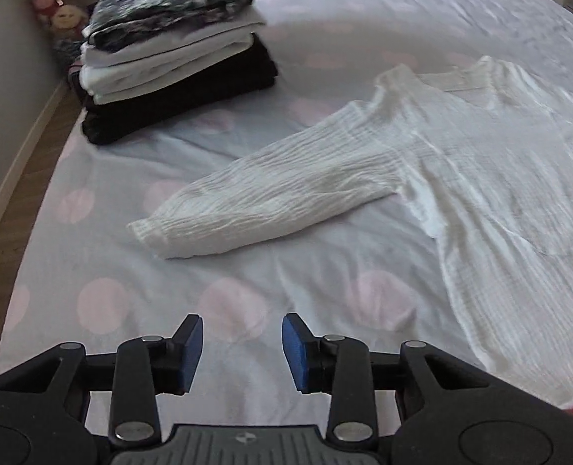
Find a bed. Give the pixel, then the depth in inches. (123, 296), 14.8 inches
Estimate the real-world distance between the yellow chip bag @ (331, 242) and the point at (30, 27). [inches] The camera can't see the yellow chip bag from here.
